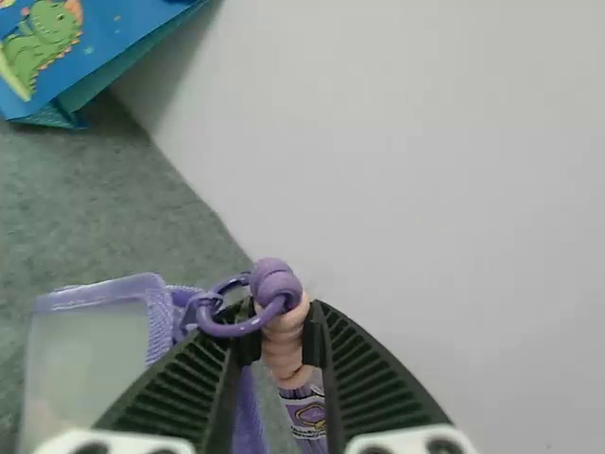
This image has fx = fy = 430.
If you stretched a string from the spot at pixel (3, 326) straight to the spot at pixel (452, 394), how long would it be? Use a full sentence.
The distance separating the spot at pixel (3, 326) and the spot at pixel (452, 394) is roughly 39.3 centimeters.
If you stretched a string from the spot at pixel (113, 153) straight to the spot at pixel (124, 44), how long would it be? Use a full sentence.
The distance separating the spot at pixel (113, 153) and the spot at pixel (124, 44) is roughly 12.0 centimeters.
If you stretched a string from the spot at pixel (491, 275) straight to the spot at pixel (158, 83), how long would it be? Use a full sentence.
The distance separating the spot at pixel (491, 275) and the spot at pixel (158, 83) is roughly 43.9 centimeters.
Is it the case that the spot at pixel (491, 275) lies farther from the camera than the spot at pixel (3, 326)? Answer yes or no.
Yes.
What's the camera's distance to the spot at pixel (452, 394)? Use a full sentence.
The spot at pixel (452, 394) lies at roughly 42.5 centimeters from the camera.
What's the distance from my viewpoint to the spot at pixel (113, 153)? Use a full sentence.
Measured from the camera, the spot at pixel (113, 153) is 49.4 centimeters away.
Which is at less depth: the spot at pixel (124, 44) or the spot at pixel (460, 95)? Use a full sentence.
Between the spot at pixel (124, 44) and the spot at pixel (460, 95), the lens is nearest to the spot at pixel (460, 95).
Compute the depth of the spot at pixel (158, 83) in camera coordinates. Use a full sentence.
From the viewpoint of this photo, the spot at pixel (158, 83) is 52.9 centimeters away.
